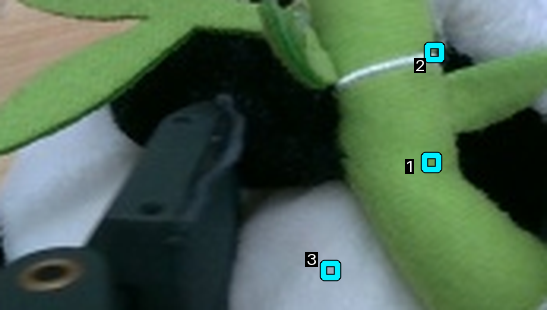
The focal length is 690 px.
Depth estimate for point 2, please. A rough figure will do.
roughly 118 millimetres
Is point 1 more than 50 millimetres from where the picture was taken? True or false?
true
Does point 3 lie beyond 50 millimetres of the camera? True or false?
true
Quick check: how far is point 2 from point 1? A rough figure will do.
roughly 25 millimetres
